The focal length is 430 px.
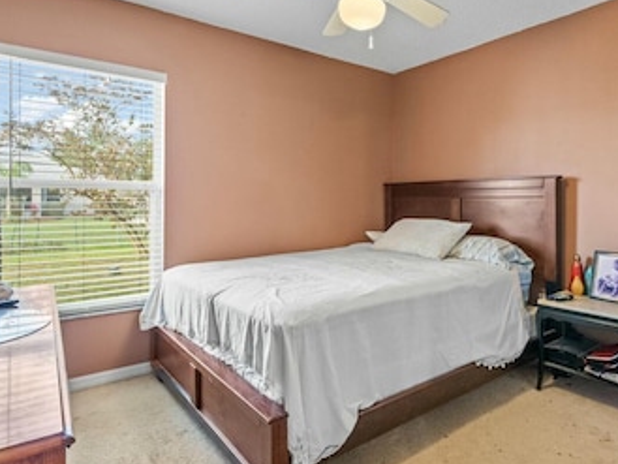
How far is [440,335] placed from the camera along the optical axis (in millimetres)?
2396

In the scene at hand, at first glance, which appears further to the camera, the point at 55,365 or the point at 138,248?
the point at 138,248

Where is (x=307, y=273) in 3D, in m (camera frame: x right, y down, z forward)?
(0.01, 0.24, 2.71)

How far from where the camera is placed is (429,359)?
2.33 meters

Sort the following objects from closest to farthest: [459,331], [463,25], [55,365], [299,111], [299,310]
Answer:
[55,365]
[299,310]
[459,331]
[463,25]
[299,111]

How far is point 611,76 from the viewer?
2691mm

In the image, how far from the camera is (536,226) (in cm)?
313

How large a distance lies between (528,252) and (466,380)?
3.81ft

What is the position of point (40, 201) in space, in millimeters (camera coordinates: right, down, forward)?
(-1678, -211, 2895)

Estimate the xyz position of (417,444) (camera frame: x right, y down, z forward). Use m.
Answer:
(0.57, 1.07, 2.26)

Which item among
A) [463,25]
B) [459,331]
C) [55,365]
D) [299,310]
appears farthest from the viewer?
[463,25]

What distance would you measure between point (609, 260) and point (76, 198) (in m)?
3.53

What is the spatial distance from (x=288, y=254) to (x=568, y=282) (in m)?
2.15

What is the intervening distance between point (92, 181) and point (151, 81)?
0.80m

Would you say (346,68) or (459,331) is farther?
(346,68)

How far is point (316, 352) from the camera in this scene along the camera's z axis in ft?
6.19

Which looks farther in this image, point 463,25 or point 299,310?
point 463,25

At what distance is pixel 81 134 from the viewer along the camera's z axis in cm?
297

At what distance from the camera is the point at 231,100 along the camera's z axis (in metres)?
3.46

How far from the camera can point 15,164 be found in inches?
111

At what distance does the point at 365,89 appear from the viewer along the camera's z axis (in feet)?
14.0

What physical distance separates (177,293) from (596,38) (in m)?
3.29

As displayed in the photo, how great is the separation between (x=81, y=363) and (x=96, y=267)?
62 centimetres
